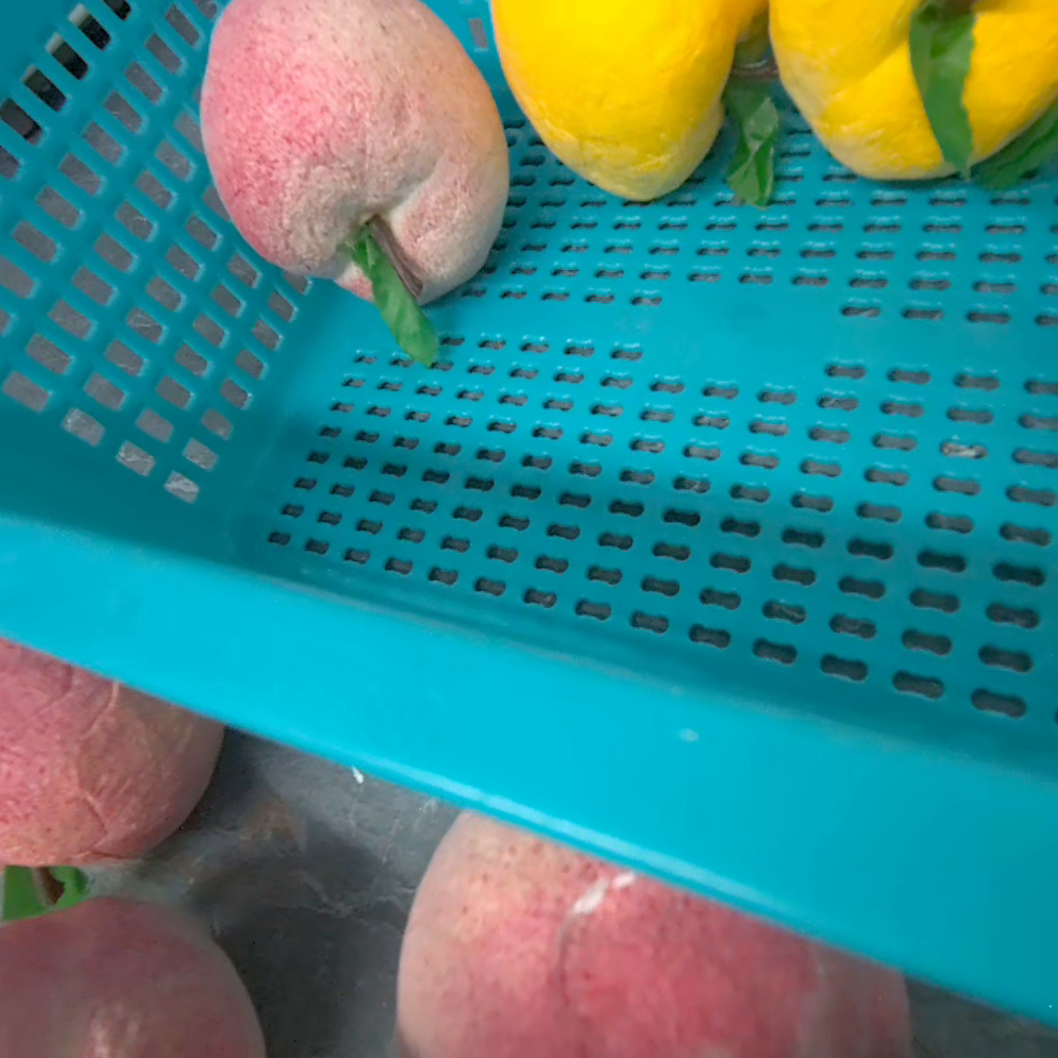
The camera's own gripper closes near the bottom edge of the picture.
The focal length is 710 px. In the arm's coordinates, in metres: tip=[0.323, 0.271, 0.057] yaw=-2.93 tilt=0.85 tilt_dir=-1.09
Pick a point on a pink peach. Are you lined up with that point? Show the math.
Pink peach: pixel (601, 1002)
Where the gripper would land if it went straight down: (632, 1027)
Error right in the picture ≈ 0.003 m
Error up in the picture ≈ 0.005 m
Picture right, in the arm's axes = (cos(yaw), sin(yaw)) = (cos(-2.93), sin(-2.93)) = (-0.978, -0.210)
Picture up, in the arm's axes = (-sin(yaw), cos(yaw)) = (0.210, -0.978)
Move = error right · picture right + error up · picture up = 0.003 · (-0.978, -0.210) + 0.005 · (0.210, -0.978) = (-0.002, -0.006) m
Goal = tip + move = (0.323, 0.271) + (-0.002, -0.006) = (0.321, 0.265) m
Distance to move = √((-0.002)² + (-0.006)²) = 0.006 m
Lined up (within 0.02 m)? 0.006 < 0.02, so yes
